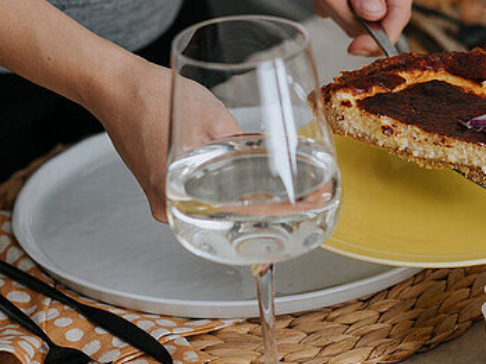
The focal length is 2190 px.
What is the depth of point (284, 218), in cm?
108.8
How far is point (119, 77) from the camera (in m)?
1.211
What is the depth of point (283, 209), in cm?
108.5
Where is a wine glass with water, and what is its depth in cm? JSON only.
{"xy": [255, 215], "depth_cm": 108.5}
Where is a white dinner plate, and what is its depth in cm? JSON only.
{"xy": [149, 255], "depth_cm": 132.7}
